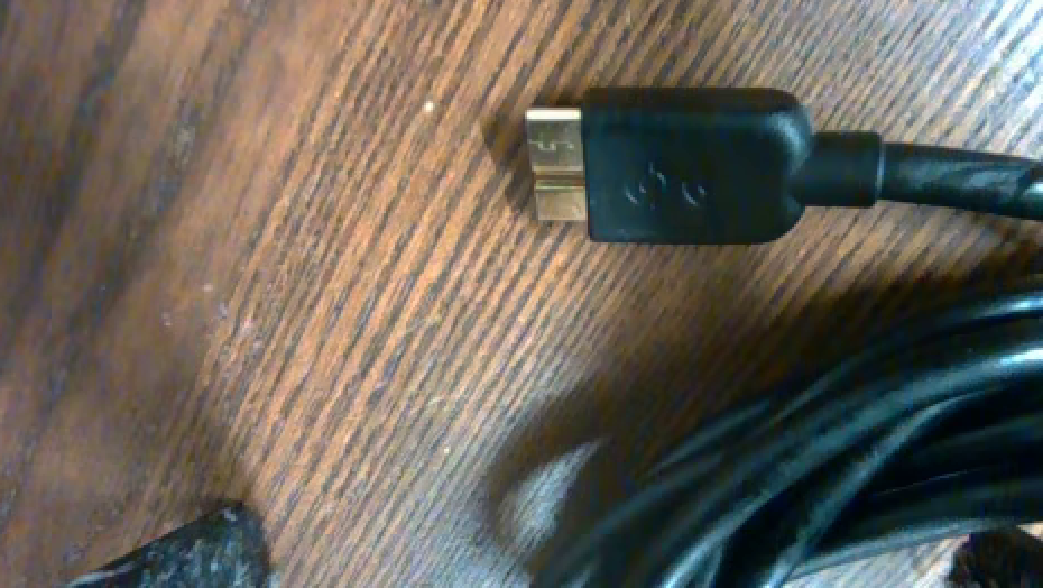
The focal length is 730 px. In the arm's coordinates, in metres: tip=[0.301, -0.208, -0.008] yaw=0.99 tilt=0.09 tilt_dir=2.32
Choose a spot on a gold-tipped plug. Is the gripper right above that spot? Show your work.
Gold-tipped plug: at (552, 124)
Spot straight below the gripper: (619, 550)
Offset right in the picture: about -0.008 m
Offset up in the picture: about 0.054 m
Picture right, in the arm's axes = (cos(yaw), sin(yaw)) = (cos(0.99), sin(0.99)) = (0.549, 0.836)
Picture up, in the arm's axes = (-sin(yaw), cos(yaw)) = (-0.836, 0.549)
Move = offset right * picture right + offset up * picture up = -0.008 * (0.549, 0.836) + 0.054 * (-0.836, 0.549) = (-0.050, 0.023) m
New position = tip + move = (0.301, -0.208) + (-0.050, 0.023) = (0.251, -0.185) m
Length of the move = sqrt((-0.050)^2 + 0.023^2) = 0.055 m
Lined up (within 0.02 m)? 0.055 >= 0.02, so no
